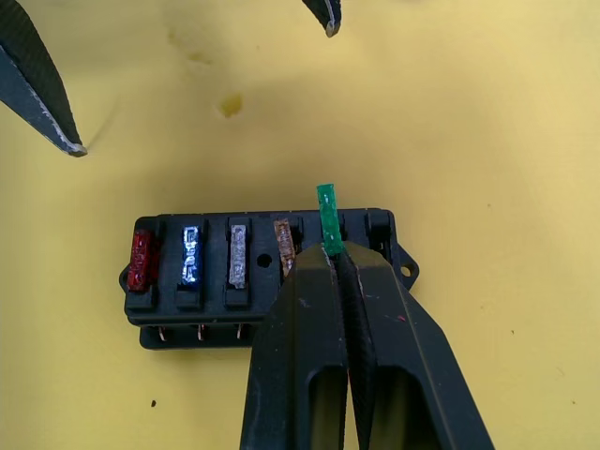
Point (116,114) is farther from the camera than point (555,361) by 1.4 inches.
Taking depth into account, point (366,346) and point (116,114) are 6.2 inches apart.
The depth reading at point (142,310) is 4.7 inches.
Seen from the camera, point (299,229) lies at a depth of 5.0 inches.
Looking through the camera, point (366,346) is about 2.4 inches away.
